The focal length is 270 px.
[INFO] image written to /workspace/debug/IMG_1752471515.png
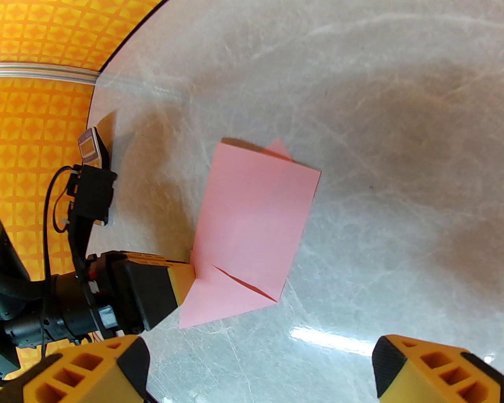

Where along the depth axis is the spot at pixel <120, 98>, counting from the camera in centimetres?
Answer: About 38.8 centimeters from the camera.
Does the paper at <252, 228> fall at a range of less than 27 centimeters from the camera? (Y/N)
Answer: Y
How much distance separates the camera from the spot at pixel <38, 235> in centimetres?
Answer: Close to 50.1 centimeters.
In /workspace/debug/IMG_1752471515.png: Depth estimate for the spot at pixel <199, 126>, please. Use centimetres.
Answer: Close to 23.7 centimeters.
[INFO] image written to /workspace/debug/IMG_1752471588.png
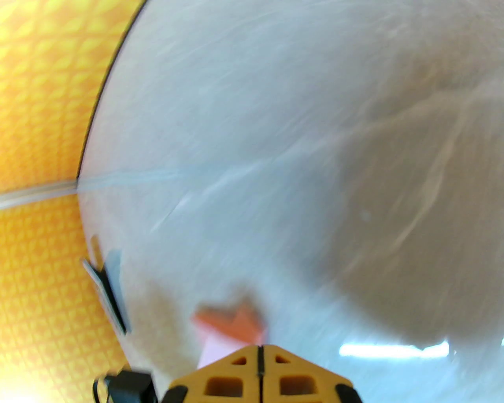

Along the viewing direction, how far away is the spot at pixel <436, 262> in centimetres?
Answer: It's about 6.9 centimeters away.
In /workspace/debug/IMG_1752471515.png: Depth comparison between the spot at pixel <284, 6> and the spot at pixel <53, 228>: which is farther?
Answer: Farther: the spot at pixel <53, 228>
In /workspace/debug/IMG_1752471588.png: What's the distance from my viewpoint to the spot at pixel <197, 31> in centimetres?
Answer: The depth is 13.2 centimeters.
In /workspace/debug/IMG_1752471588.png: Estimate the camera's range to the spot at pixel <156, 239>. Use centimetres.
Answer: Approximately 21.7 centimeters.
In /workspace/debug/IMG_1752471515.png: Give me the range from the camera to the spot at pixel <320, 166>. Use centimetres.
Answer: Looks like 16.1 centimeters.
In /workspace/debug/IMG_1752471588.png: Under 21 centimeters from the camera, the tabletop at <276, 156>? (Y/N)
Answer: Y
